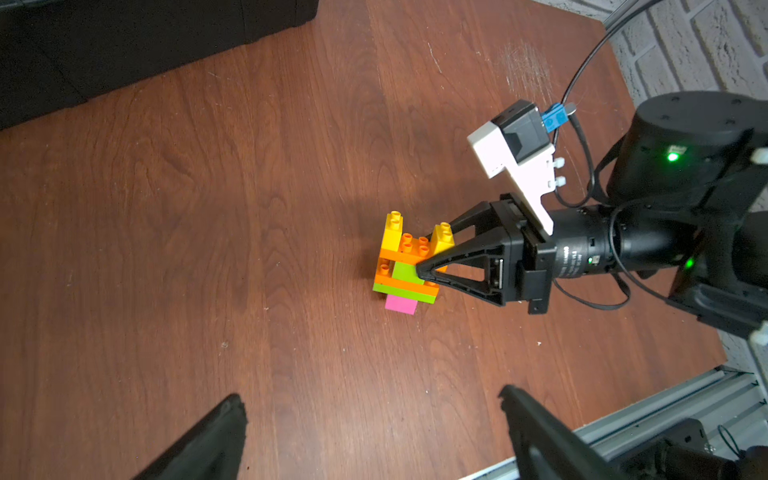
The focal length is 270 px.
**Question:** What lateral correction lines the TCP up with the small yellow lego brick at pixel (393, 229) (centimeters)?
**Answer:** 1.5 centimeters to the right

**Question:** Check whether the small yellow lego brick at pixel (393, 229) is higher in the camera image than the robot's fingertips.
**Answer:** yes

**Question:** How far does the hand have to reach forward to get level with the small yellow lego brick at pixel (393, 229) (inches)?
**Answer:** 6.9 inches

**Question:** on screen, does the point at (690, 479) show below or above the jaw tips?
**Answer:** below

